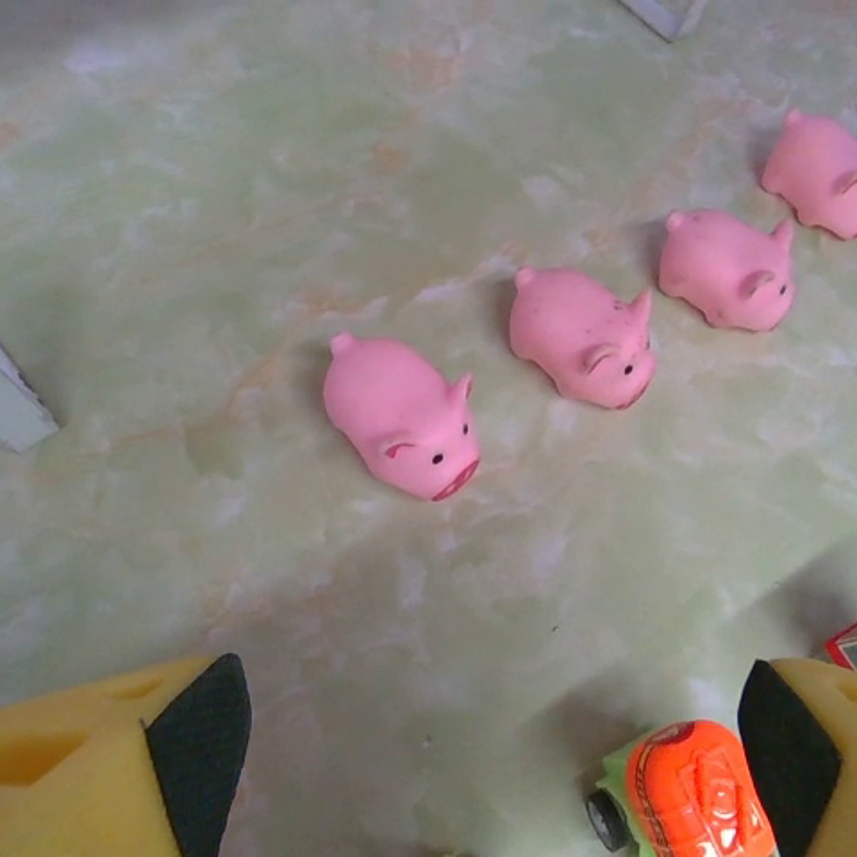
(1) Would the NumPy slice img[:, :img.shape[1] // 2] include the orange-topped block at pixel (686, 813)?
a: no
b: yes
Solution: a
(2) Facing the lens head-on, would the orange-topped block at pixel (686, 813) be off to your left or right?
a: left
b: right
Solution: a
